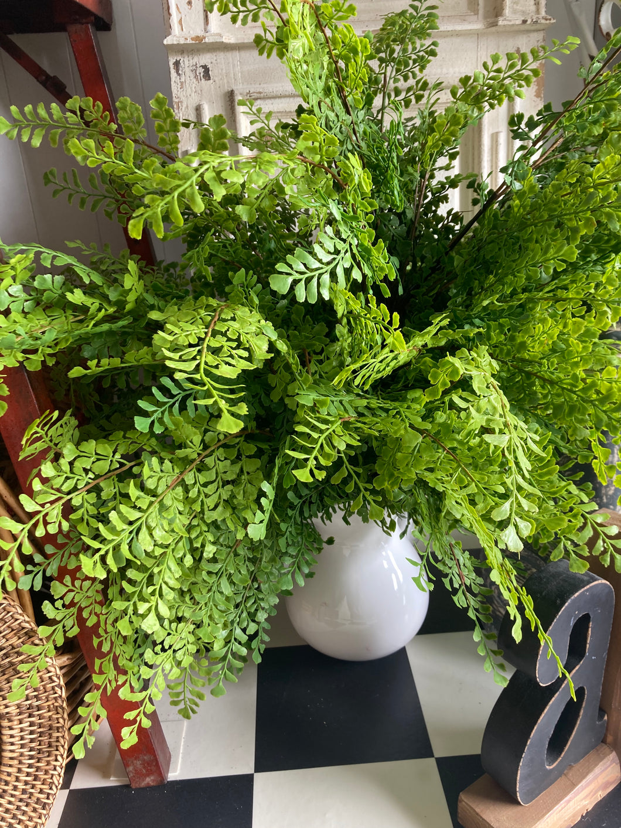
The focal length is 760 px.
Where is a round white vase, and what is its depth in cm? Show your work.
Position in the image: (360, 593)
Edge pixels: (340, 657), (378, 527)
Size in pixels = √((378 − 340)² + (657 − 527)²) = 135 px
True size ≈ 14.3 cm
Distance from the camera = focal length × true size / size in pixels = 760 × 14.3 / 135 = 80.5 cm
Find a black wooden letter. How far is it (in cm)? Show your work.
Position in the image: (539, 690)
Edge pixels: (519, 801), (580, 573)
Size in pixels = √((580 − 519)² + (801 − 573)²) = 236 px
True size ≈ 21.0 cm
Distance from the camera = focal length × true size / size in pixels = 760 × 21.0 / 236 = 67.6 cm
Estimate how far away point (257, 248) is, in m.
0.680
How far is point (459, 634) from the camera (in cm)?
91.4
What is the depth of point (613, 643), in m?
0.720
